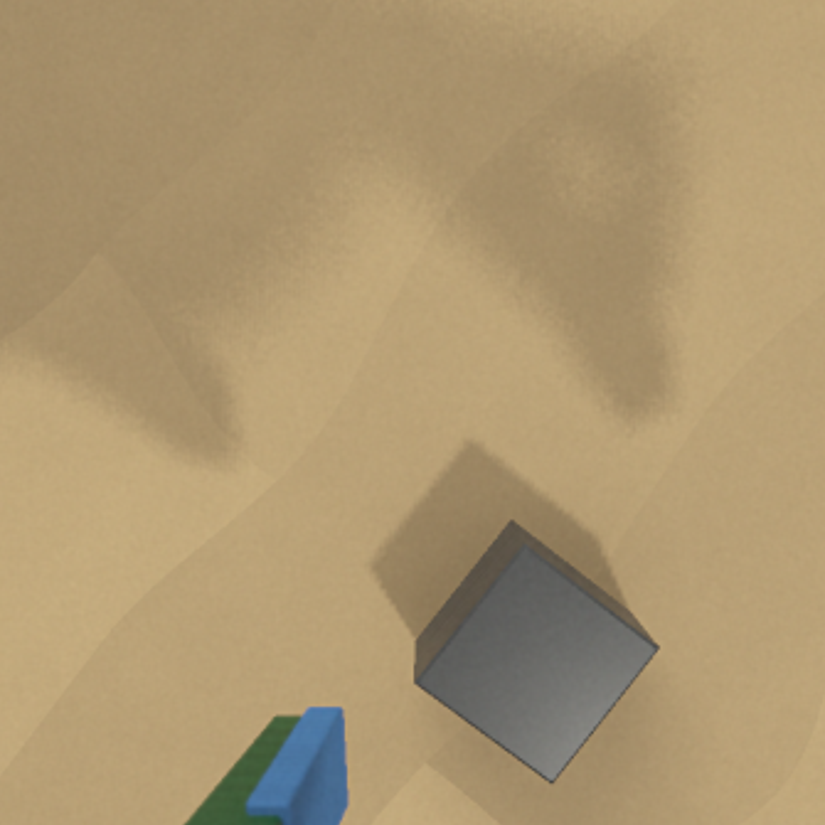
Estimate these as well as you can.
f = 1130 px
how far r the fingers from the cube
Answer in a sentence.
Measured at the fingertips, my distance to the cube is 1.9 in.
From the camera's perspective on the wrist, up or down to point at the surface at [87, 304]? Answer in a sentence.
In the gripper's camera frame, the direction toward the surface at [87, 304] is up.
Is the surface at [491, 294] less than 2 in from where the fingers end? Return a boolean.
false
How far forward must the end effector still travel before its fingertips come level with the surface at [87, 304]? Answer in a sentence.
The forward offset of the surface at [87, 304] from the gripper's fingertips along the gripper's axis is 2.8 in.
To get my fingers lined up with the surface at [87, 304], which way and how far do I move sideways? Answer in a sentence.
To be in line with the surface at [87, 304], the fingertips should slide 3.8 in to the left.
